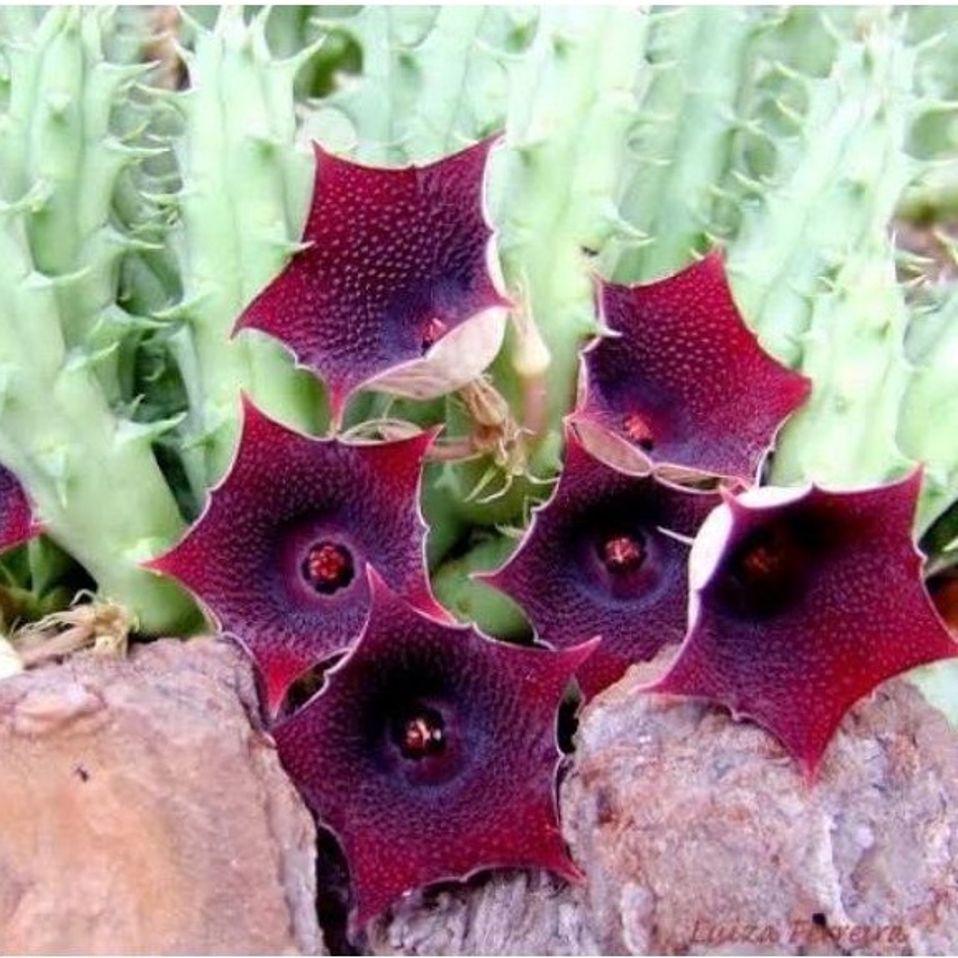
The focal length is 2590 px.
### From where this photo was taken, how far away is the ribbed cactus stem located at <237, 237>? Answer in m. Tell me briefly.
The ribbed cactus stem located at <237, 237> sits about 0.418 m away.

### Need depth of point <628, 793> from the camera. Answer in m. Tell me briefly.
Close to 0.390 m.

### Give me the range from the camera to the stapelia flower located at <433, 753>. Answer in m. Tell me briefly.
The stapelia flower located at <433, 753> sits about 0.396 m away.

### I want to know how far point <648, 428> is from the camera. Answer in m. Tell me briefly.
I'd say 0.418 m.

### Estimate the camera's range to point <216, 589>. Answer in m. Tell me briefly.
Roughly 0.402 m from the viewpoint.

